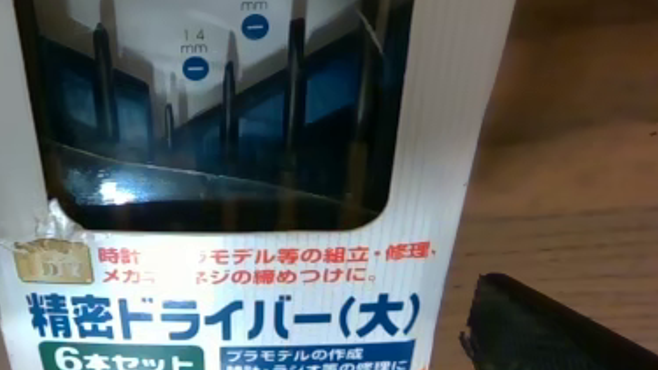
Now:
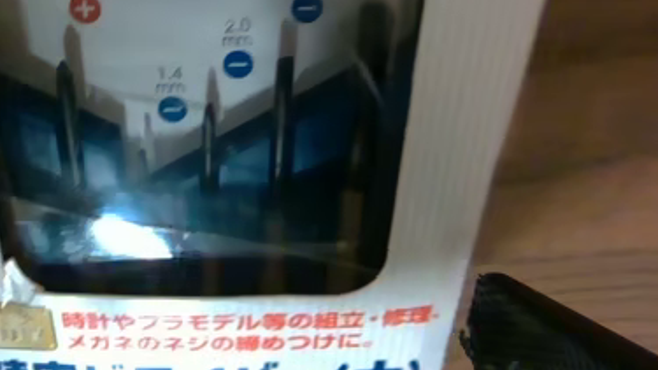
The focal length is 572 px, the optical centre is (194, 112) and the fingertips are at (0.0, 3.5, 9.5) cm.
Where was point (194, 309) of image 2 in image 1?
[216, 244]
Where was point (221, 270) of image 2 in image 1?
[240, 209]
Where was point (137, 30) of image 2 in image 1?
out of view
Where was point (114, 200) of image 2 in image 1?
[145, 149]
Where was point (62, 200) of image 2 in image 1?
[98, 148]
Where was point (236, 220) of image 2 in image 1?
[253, 165]
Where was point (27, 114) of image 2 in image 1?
[68, 72]
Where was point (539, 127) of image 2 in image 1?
[529, 90]
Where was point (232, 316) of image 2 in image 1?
[250, 251]
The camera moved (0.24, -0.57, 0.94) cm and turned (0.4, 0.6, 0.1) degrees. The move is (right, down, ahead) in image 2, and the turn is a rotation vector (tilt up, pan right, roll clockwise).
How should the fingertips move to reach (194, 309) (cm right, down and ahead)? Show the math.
Same point in image 1: (216, 244)
Lens distortion: small
Without the rotation = (216, 244) rotated by (-0.4, -0.6, -0.1) degrees = (210, 248)
Parallax in y = 248 − 309 = -61 px
Pixels from centre = 248 − 112 = 136 px
Depth = (focal length × move down − pixels from centre × move ahead) / parallax = (572 × (-0.57) − 136 × 0.94) / (-61) = (-326.04 − 127.84) / (-61) = -453.88 / (-61) = 7.4 cm
Right of the camera = (x − centre x) × depth / focal length = (194 − 194) × 7.4 / 572 = 0.0 cm
Down from the camera = (y − centre y) × depth / focal length = (309 − 112) × 7.4 / 572 = 2.5 cm
From the fingertips = (right, down, depth) − fingertips = (0.0, 2.5, 7.4) − (0.0, 3.5, 9.5) = (0.0, -1.0, -2.1) cm
If I closed now, would that point be between the fingertips? maybe
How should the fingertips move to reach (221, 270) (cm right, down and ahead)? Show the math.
Same point in image 1: (240, 209)
Lens distortion: small
Without the rotation = (240, 209) rotated by (-0.4, -0.6, -0.1) degrees = (234, 213)
Parallax in y = 213 − 270 = -57 px
Pixels from centre = 213 − 112 = 101 px
Depth = (focal length × move down − pixels from centre × move ahead) / parallax = (572 × (-0.57) − 101 × 0.94) / (-57) = (-326.04 − 94.94) / (-57) = -420.98 / (-57) = 7.4 cm
Right of the camera = (x − centre x) × depth / focal length = (221 − 194) × 7.4 / 572 = 0.3 cm
Down from the camera = (y − centre y) × depth / focal length = (270 − 112) × 7.4 / 572 = 2.0 cm
From the fingertips = (right, down, depth) − fingertips = (0.3, 2.0, 7.4) − (0.0, 3.5, 9.5) = (0.3, -1.5, -2.1) cm
If I closed now, would that point be between the fingertips? no
